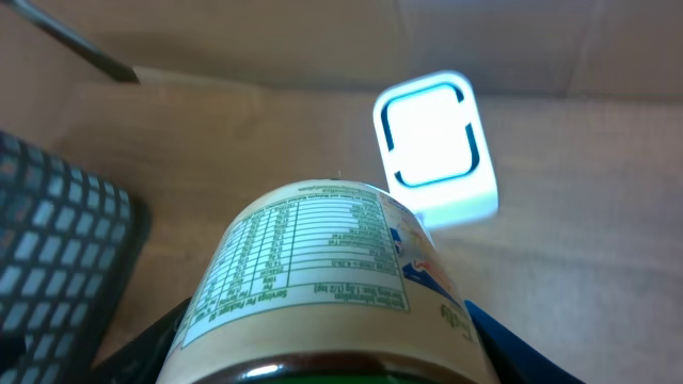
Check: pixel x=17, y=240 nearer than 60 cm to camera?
Yep
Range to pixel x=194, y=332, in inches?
About 2.6 in
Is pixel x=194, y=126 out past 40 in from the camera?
Nope
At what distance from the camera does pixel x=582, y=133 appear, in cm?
About 32.4 cm
